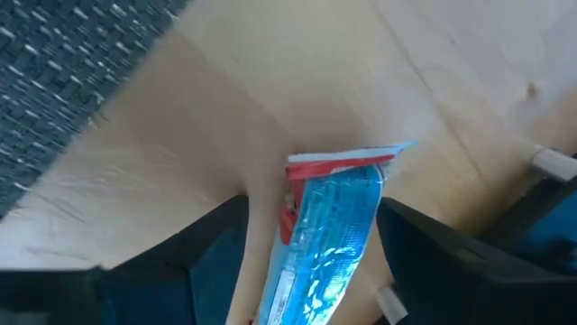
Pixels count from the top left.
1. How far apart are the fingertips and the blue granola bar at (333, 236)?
1 centimetre
